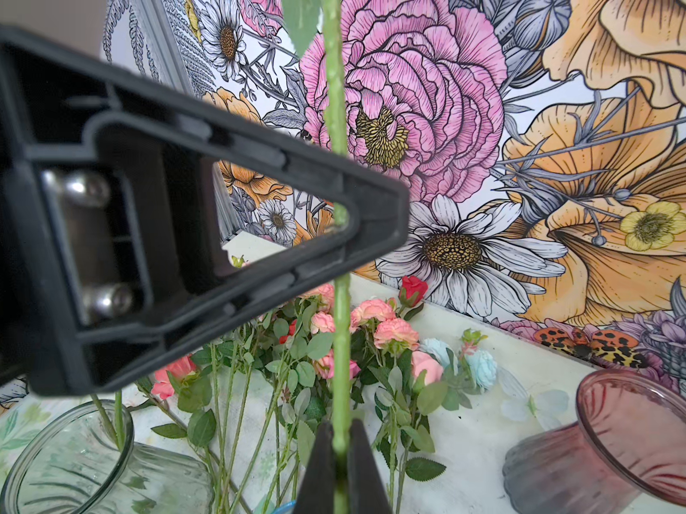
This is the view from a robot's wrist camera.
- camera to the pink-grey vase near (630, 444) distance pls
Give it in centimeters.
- 24.0 centimeters
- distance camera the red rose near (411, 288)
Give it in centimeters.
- 59.1 centimeters
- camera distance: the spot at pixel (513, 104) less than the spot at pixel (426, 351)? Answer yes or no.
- yes
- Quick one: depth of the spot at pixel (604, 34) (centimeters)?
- 30.8 centimeters
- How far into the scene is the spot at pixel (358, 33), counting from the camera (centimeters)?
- 42.4 centimeters
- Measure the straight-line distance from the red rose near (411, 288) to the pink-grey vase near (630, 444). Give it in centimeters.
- 37.5 centimeters
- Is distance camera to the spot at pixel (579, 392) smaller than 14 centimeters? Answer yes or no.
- no
